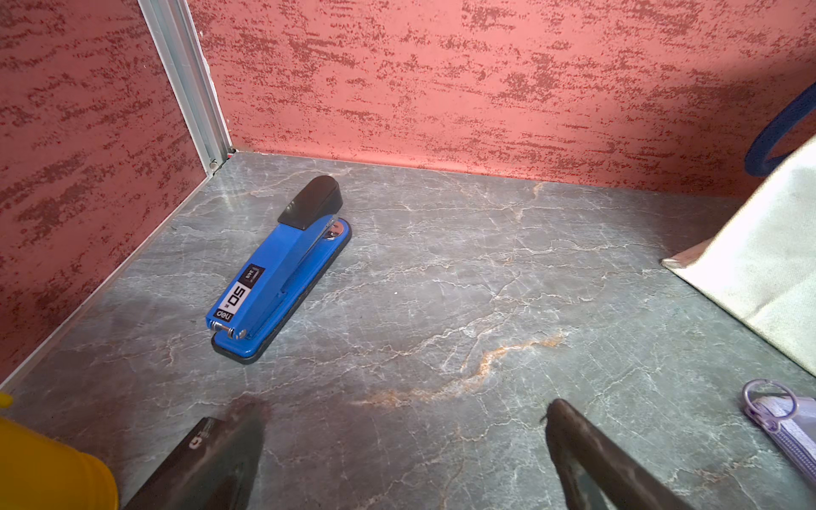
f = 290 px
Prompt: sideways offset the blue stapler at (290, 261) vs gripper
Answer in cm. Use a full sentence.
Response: Seen from the wrist camera, the blue stapler at (290, 261) is offset from the fingertips by 8.7 cm to the left.

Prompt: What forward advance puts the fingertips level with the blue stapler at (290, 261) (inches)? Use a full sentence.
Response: The along-axis distance from the fingertips to the blue stapler at (290, 261) works out to 5.0 in.

